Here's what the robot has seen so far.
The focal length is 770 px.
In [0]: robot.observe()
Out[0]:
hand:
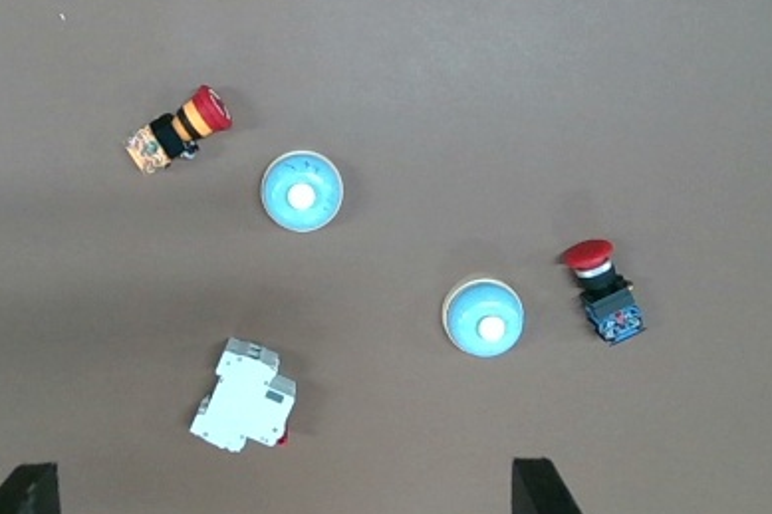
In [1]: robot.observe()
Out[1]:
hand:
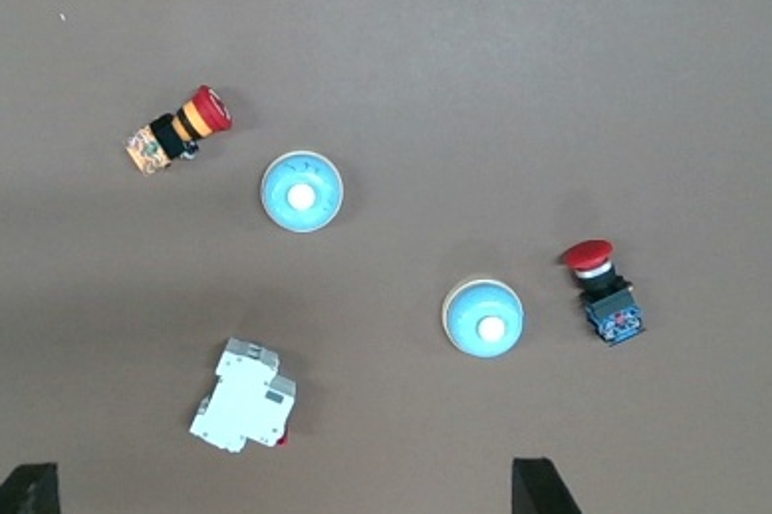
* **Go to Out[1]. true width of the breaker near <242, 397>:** 6.2 cm
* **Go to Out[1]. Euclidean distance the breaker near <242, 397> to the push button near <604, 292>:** 29.5 cm
